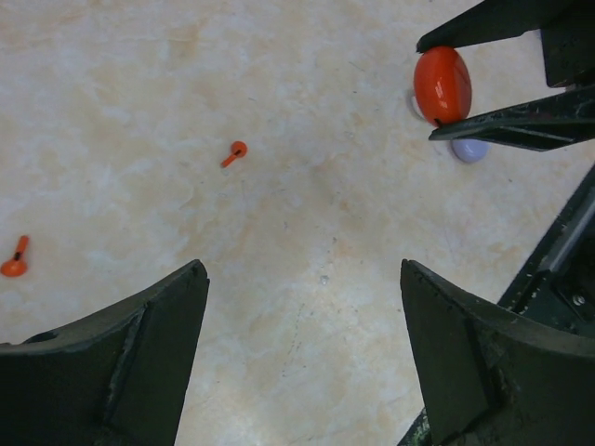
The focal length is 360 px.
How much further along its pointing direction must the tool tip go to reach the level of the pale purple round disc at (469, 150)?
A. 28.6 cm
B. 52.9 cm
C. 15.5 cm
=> A. 28.6 cm
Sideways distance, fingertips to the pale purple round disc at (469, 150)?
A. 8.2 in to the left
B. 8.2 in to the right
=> B. 8.2 in to the right
